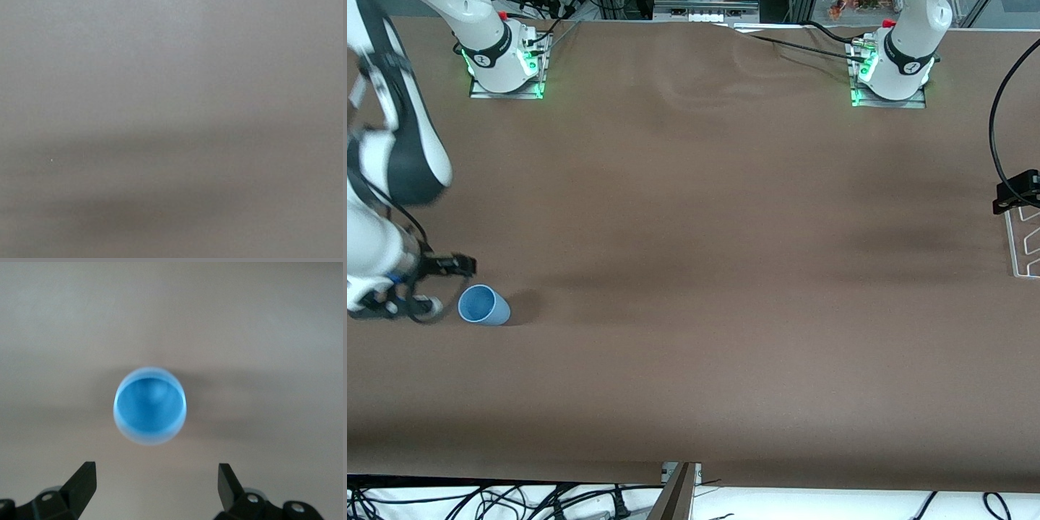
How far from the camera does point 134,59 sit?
538 millimetres

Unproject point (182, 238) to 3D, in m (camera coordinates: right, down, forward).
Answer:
(0.014, 0.146, 0.583)

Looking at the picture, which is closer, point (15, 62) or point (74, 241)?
point (15, 62)

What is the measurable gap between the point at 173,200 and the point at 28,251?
204 mm

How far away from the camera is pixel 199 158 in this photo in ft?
1.853

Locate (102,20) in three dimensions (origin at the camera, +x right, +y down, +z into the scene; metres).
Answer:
(-0.082, -0.128, 0.527)

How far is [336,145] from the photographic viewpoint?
57.2cm

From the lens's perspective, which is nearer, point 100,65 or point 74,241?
point 100,65

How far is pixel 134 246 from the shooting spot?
0.581m

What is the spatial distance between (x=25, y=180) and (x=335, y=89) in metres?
0.409

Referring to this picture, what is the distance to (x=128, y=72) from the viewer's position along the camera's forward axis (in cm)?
54.0

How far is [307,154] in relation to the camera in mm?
571

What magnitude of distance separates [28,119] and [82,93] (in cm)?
7.4

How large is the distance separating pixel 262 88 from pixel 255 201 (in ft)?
0.489

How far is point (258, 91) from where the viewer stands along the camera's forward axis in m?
0.553

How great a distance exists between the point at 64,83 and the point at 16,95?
6.1 centimetres

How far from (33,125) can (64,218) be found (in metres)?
0.128

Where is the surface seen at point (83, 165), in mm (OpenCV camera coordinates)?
(-112, 46, 558)

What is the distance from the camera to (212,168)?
56.8 cm

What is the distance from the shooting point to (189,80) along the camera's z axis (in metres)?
0.546
